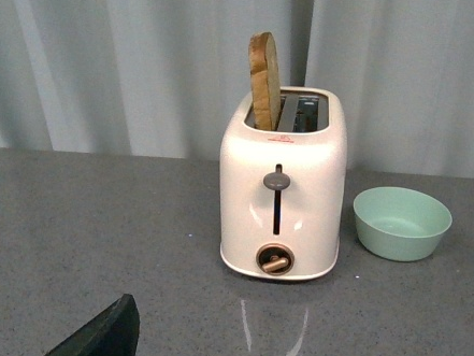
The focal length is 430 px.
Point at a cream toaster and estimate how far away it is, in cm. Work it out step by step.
Location: (283, 175)
Opposite edges: (220, 183), (343, 183)
Span in the image = 343 − 220 = 123 px
Physical span ≈ 12.0 cm
Depth = focal length × physical span ÷ span in the image = 430 × 12.0 ÷ 123 = 42.0 cm
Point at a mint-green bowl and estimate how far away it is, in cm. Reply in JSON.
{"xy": [402, 222], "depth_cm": 58.8}
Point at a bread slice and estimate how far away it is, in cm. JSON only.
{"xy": [261, 46], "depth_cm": 42.2}
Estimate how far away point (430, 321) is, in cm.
43.4
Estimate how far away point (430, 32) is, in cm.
60.9
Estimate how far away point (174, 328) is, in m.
0.42
